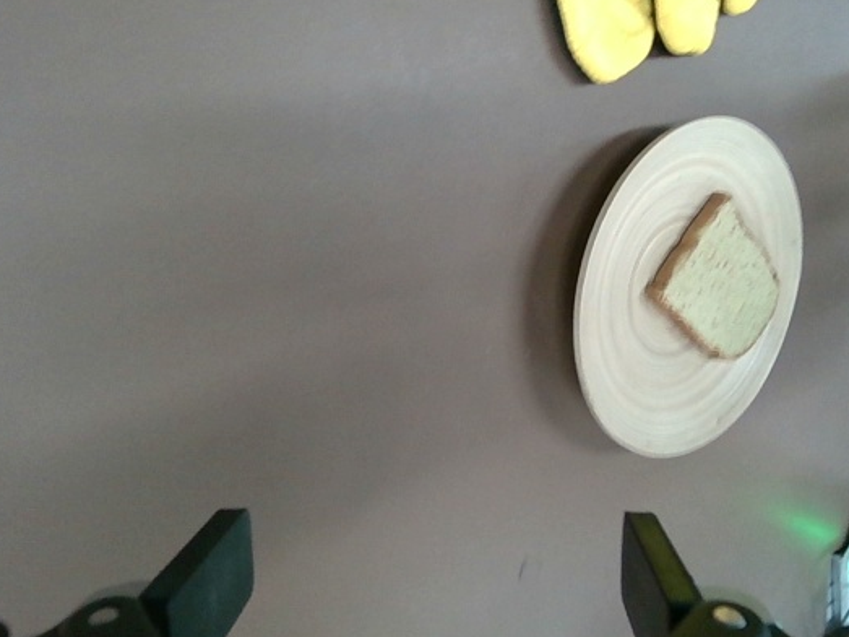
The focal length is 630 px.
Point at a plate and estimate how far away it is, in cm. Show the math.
Position in the image: (663, 400)
Edges: (640, 452), (735, 119)
Size in pixels = sqrt((735 - 640)^2 + (452 - 119)^2) = 346 px
Actual size ≈ 30.4 cm
Depth = focal length * actual size / size in pixels = 630 * 30.4 / 346 = 55.4 cm
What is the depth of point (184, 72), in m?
0.327
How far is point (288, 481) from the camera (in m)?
0.407
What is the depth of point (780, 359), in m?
0.732
